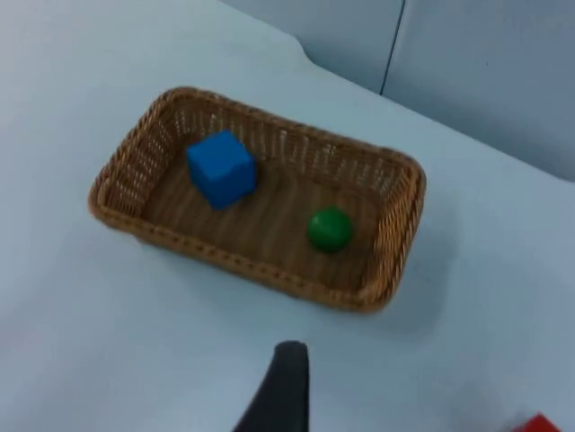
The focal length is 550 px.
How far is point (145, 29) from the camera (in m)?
0.76
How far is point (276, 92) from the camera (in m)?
0.70
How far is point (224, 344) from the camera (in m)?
0.51
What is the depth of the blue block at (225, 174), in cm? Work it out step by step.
Actual size ≈ 6.9 cm
Opposite edges: (204, 140), (239, 197)
Size in the image = √((239 - 204)² + (197 - 140)²) = 67 px
Depth = focal length × actual size / size in the image = 550 × 6.9 / 67 = 56.6 cm
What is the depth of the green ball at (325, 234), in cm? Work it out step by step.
Actual size ≈ 4.4 cm
Opposite edges: (314, 246), (345, 214)
Size in the image = √((345 - 314)² + (246 - 214)²) = 45 px
Depth = focal length × actual size / size in the image = 550 × 4.4 / 45 = 53.8 cm
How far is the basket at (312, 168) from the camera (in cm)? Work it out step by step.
Actual size ≈ 30.3 cm
Opposite edges: (117, 151), (410, 244)
Size in the image = √((410 - 117)² + (244 - 151)²) = 307 px
Depth = focal length × actual size / size in the image = 550 × 30.3 / 307 = 54.3 cm
